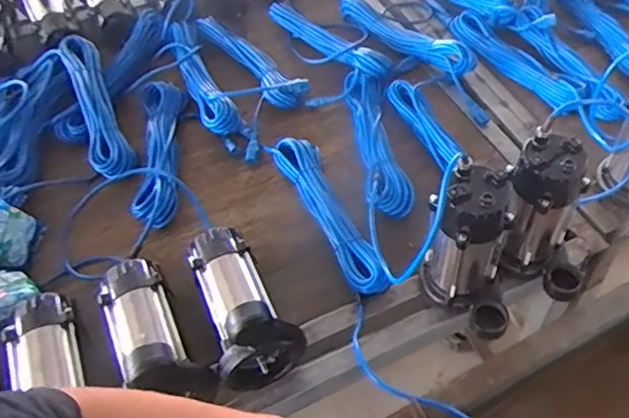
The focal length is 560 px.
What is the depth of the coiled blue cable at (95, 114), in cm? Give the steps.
Endpoints: (67, 37), (118, 175)
True size ≈ 28.4 cm
Size in pixels = √((118 - 67)² + (175 - 37)²) = 147 px
Distance from the camera = focal length · true size / size in pixels = 560 · 28.4 / 147 = 108.2 cm
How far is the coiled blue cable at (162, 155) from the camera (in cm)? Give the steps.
Endpoints: (167, 82), (154, 229)
True size ≈ 27.5 cm
Size in pixels = √((167 - 154)² + (229 - 82)²) = 148 px
Distance from the camera = focal length · true size / size in pixels = 560 · 27.5 / 148 = 104.1 cm
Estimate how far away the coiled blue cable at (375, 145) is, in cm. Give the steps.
Endpoints: (352, 72), (398, 219)
True size ≈ 29.2 cm
Size in pixels = √((398 - 352)² + (219 - 72)²) = 154 px
Distance from the camera = focal length · true size / size in pixels = 560 · 29.2 / 154 = 106.2 cm
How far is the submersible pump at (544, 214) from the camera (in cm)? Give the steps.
Endpoints: (554, 132), (547, 295)
True size ≈ 24.0 cm
Size in pixels = √((554 - 547)² + (295 - 132)²) = 163 px
Distance from the camera = focal length · true size / size in pixels = 560 · 24.0 / 163 = 82.5 cm
